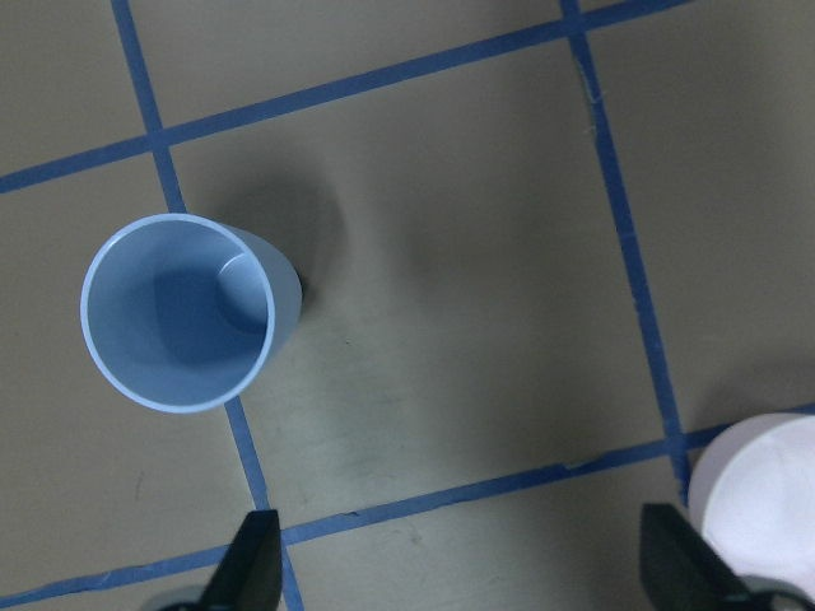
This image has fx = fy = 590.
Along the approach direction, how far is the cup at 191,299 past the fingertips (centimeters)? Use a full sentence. Only counting the approach direction, the cup at 191,299 is forward of the fingertip plane by 16.2 centimeters.
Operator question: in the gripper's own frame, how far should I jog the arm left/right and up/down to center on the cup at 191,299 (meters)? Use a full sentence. The in-plane displacement from the gripper axis to the cup at 191,299 amounts to 0.132 meters left and 0.044 meters up.
